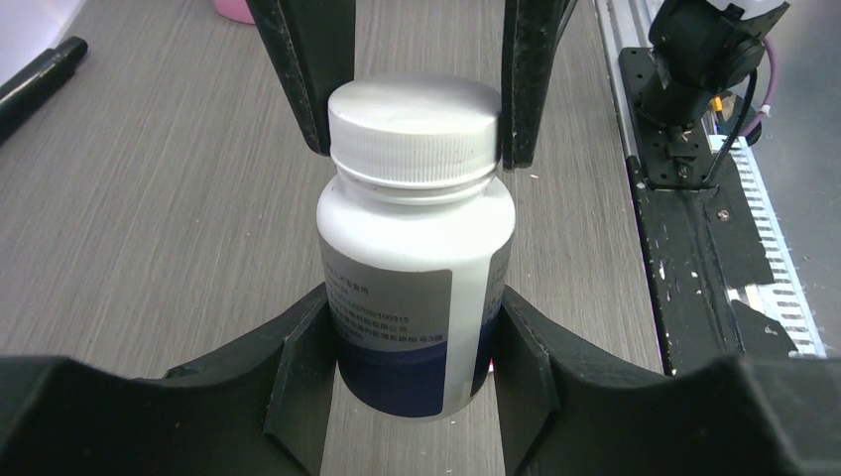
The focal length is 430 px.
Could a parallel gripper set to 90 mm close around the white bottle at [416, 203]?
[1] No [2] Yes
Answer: 2
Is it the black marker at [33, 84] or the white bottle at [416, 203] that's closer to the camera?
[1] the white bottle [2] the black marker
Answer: 1
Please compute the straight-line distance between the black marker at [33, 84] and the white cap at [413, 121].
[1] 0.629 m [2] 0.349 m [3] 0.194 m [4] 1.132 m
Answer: 1
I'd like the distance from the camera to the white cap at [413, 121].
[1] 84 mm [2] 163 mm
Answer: 1
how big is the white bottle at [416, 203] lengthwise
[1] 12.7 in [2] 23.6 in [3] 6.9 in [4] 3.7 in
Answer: 4
